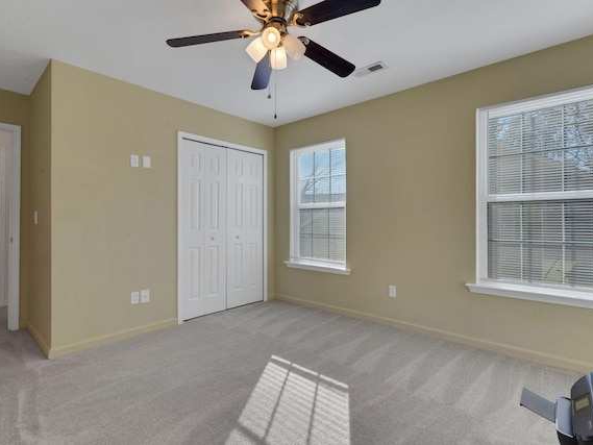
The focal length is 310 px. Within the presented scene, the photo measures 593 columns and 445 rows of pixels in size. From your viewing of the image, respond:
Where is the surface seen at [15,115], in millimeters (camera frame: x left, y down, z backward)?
(3018, -1151, -3325)

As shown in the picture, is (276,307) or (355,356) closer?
(355,356)

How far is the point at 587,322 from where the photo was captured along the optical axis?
237 centimetres

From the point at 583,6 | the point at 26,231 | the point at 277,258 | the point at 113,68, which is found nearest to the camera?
the point at 583,6

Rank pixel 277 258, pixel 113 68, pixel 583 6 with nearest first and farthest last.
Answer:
pixel 583 6, pixel 113 68, pixel 277 258

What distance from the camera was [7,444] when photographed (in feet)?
5.37

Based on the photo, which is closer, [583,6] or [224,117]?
[583,6]

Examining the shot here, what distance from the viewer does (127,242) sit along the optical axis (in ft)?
10.4

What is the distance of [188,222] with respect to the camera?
3.68m

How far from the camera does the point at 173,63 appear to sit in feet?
9.08

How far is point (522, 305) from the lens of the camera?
8.69 ft

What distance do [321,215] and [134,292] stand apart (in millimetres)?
2398

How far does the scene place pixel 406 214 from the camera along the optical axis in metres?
3.33

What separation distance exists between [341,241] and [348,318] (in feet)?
3.12

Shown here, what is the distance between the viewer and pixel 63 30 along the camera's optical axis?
2295 mm

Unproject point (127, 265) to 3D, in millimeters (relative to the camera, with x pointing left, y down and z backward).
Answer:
(1720, 436, -3156)

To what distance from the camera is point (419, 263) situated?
3245 mm

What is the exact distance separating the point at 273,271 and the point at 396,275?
196cm

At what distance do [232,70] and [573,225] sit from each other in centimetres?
321

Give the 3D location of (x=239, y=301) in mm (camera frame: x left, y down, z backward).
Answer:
(787, 1090, -4255)

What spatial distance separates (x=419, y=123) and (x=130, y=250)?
327cm

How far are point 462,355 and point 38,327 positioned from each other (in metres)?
4.03

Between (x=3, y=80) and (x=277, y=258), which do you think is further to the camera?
(x=277, y=258)
